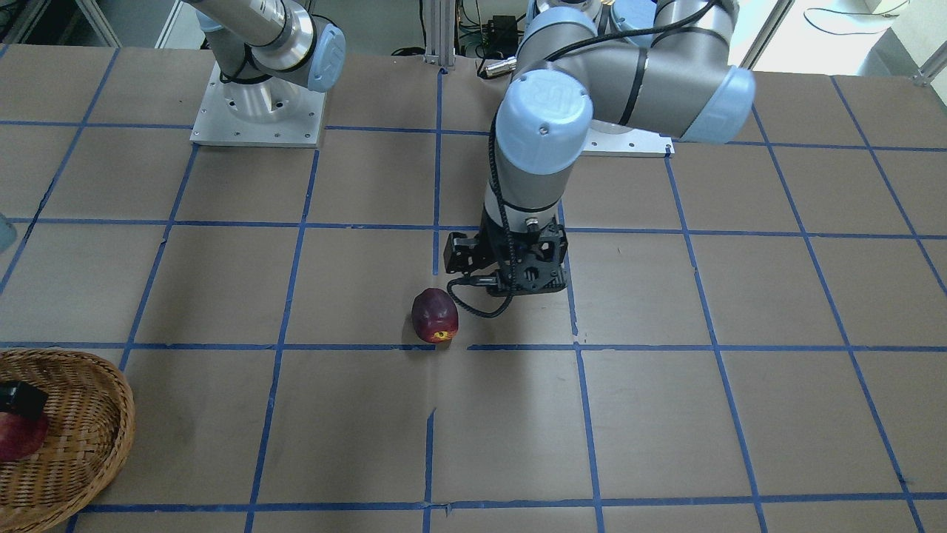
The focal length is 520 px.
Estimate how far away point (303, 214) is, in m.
0.977
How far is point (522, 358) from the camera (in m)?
0.848
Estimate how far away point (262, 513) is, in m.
0.717
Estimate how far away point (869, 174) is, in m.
1.090
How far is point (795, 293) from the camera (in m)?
0.938
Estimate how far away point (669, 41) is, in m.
0.486
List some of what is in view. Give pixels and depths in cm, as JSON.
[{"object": "dark red apple", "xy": [434, 312], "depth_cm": 80.4}, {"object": "red yellow apple", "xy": [21, 437], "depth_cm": 68.9}, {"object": "aluminium frame post", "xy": [439, 15], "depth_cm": 109.0}, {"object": "woven wicker basket", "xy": [88, 443], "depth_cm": 73.8}]
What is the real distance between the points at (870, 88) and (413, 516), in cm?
138.4
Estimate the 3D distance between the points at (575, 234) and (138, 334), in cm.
77.3
